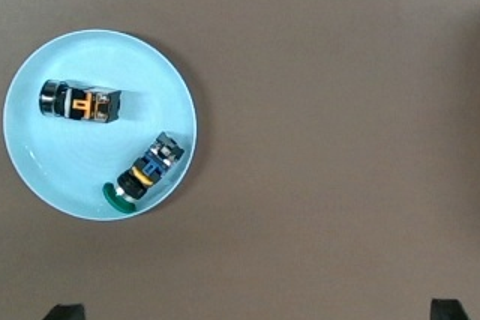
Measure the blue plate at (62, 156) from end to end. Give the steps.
Real span ≈ 18.6 cm
Edges: (3, 125), (195, 125)
Span in the image = 195 − 3 = 192 px
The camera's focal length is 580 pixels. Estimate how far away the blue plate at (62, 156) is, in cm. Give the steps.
Distance from the camera = focal length × real span / span in the image = 580 × 18.6 / 192 = 56.2 cm
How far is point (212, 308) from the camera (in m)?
0.593
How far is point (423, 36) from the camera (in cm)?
56.1
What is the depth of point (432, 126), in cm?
57.0
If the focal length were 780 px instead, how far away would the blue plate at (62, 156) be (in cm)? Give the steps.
Distance from the camera = focal length × real span / span in the image = 780 × 18.6 / 192 = 75.6 cm
